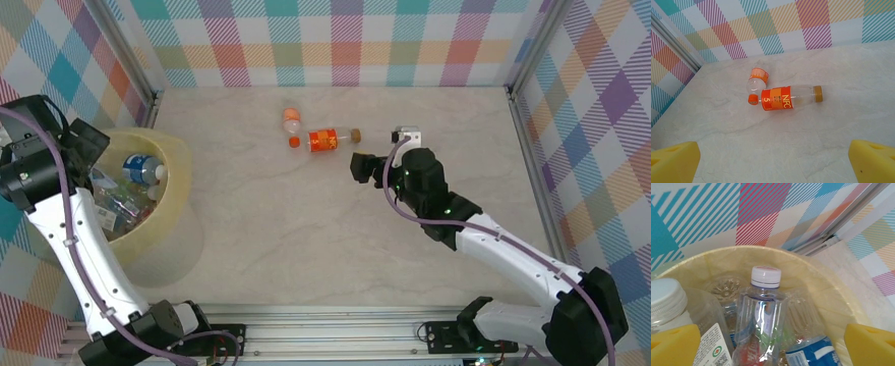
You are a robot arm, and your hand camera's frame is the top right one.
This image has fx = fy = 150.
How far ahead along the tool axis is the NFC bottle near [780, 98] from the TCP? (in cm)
Something like 25.3 centimeters.

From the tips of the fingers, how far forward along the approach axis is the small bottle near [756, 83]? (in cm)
That'd be 33.5 centimeters.

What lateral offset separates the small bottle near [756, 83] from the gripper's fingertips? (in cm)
Probably 4.7 centimeters to the left.

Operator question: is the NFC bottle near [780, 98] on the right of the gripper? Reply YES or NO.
YES

